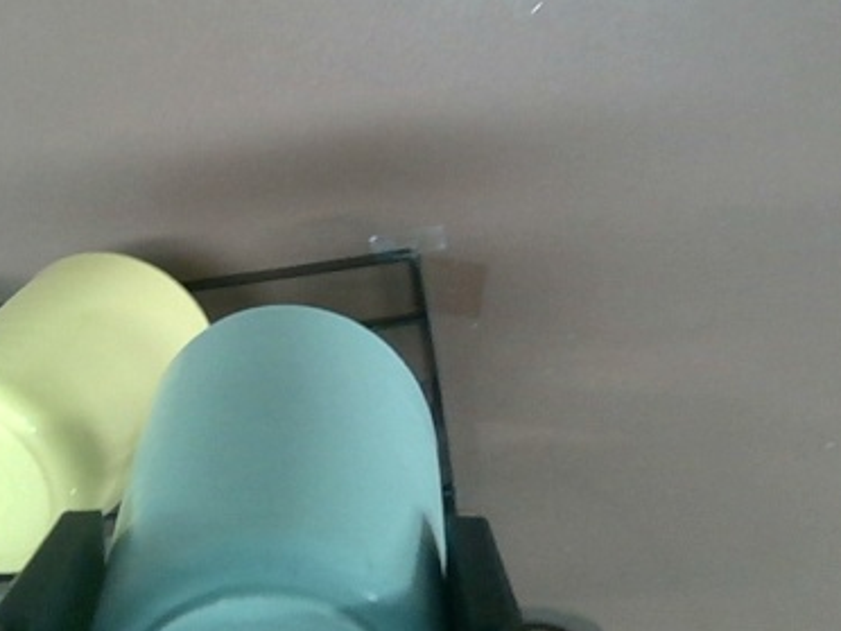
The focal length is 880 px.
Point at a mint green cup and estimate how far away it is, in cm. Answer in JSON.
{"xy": [272, 566], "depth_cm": 12.3}
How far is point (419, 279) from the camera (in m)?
0.355
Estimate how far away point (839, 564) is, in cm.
37.1
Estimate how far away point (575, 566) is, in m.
0.382
